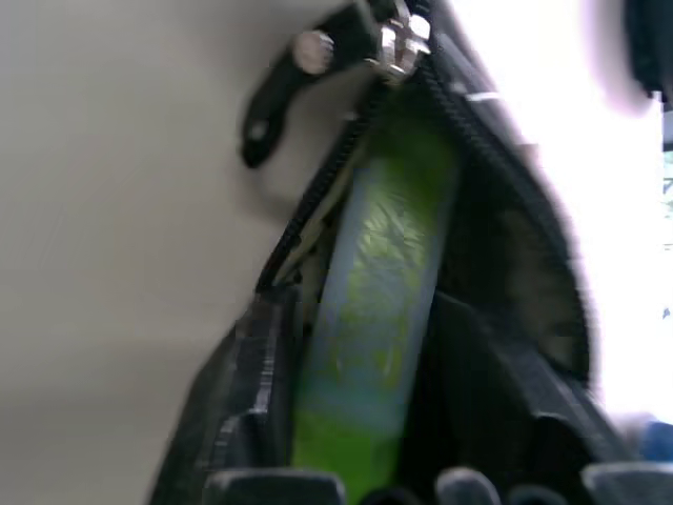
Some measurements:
### What's the camera's distance to the highlighter at (373, 317)? Reply in plain English.
Its depth is about 8.5 cm.

### How far is pixel (441, 214) from me, looking through this camera? Reply in plain English.
Maybe 9.0 cm.

### Which is the more faraway one, pixel (396, 287) or pixel (265, 386)? Reply in plain English.
Pixel (396, 287), I'd say.

### What's the distance from my viewpoint to pixel (307, 425)? Reply in plain English.
Its depth is about 8.4 cm.

### depth from camera for pixel (445, 193)
Reply in plain English.
Pixel (445, 193) sits about 9.1 cm away.

### At what distance from the camera does pixel (304, 340) appear? Reply in plain English.
Roughly 8.6 cm from the viewpoint.

